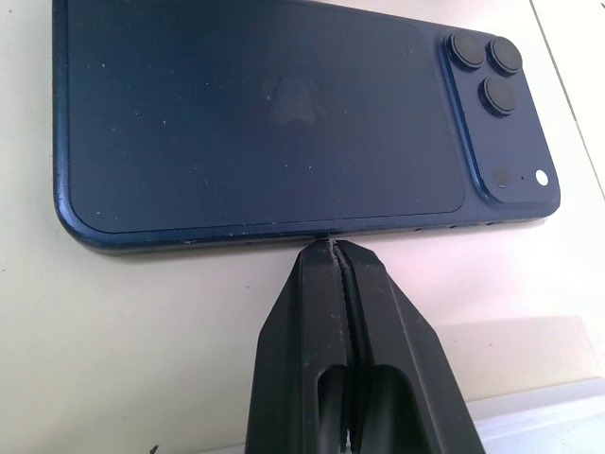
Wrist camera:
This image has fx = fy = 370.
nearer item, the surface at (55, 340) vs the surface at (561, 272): the surface at (55, 340)
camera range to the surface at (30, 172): 84 mm
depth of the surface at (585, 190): 151 mm
